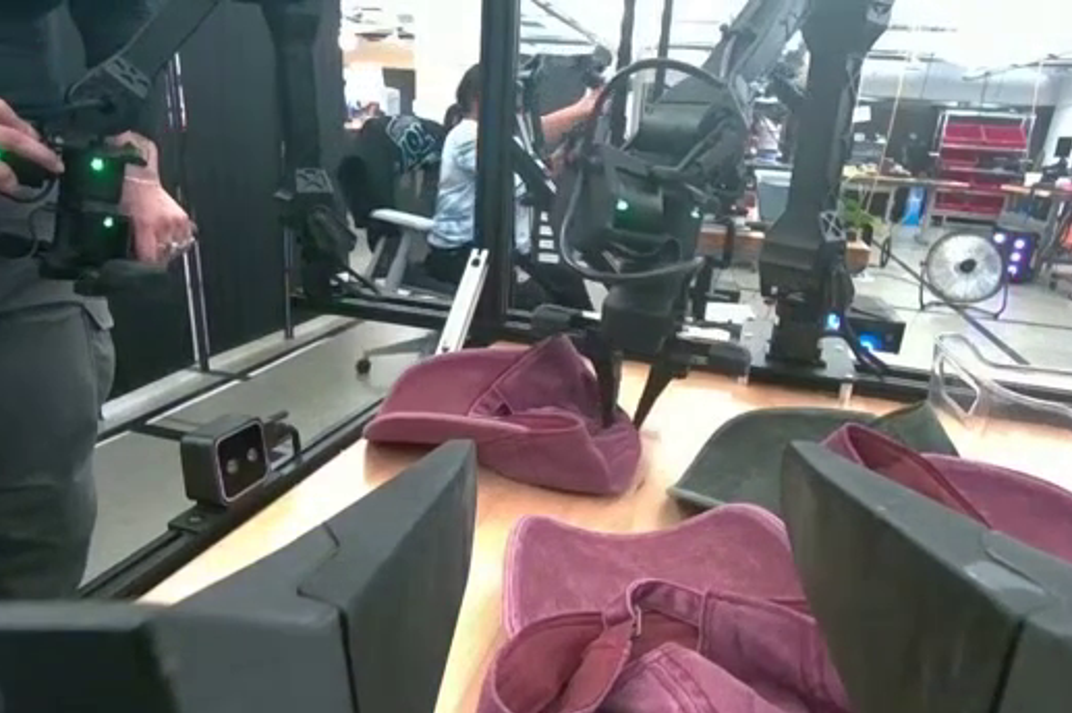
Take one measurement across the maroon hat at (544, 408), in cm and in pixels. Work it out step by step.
Actual size ≈ 20.2 cm
Edges: (406, 372), (636, 433)
Apparent size = √((636 − 406)² + (433 − 372)²) = 238 px
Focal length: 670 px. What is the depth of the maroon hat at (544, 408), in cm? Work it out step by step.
Distance from the camera = focal length × actual size ÷ apparent size = 670 × 20.2 ÷ 238 = 56.9 cm
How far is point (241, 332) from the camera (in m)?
2.790
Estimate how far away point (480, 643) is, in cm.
34.7
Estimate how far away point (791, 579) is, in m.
0.343
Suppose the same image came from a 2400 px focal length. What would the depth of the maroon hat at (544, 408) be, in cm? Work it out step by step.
Distance from the camera = focal length × actual size ÷ apparent size = 2400 × 20.2 ÷ 238 = 203.7 cm
